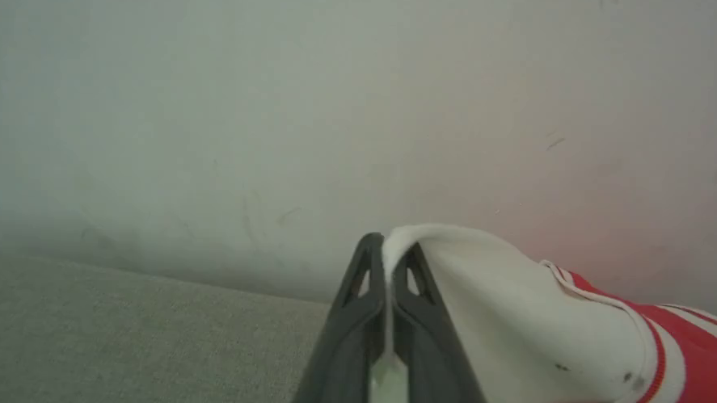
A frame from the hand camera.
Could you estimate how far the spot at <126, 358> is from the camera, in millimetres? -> Looks like 256 mm.
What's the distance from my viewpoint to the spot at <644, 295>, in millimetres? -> That's 366 mm.
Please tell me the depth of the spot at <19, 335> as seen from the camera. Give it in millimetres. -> It's 258 mm away.
